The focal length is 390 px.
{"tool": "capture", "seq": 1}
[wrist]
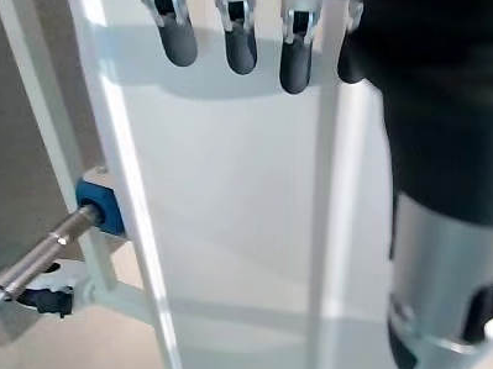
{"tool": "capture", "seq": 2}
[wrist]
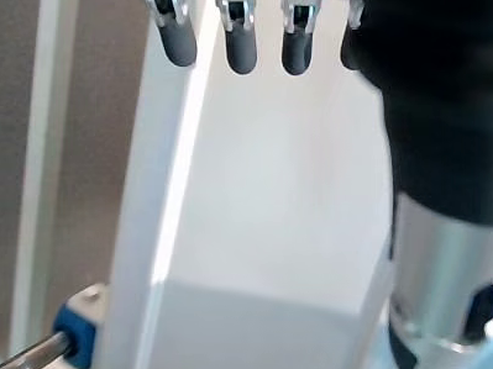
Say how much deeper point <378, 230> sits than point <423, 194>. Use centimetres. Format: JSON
{"value_cm": 13.2}
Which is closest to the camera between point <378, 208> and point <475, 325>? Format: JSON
{"value": "point <475, 325>"}
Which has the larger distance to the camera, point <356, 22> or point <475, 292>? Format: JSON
{"value": "point <356, 22>"}
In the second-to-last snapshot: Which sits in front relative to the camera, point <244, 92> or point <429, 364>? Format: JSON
{"value": "point <429, 364>"}
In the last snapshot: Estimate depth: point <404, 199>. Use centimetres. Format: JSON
{"value_cm": 6.6}
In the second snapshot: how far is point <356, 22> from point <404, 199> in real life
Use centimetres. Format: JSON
{"value_cm": 10.2}
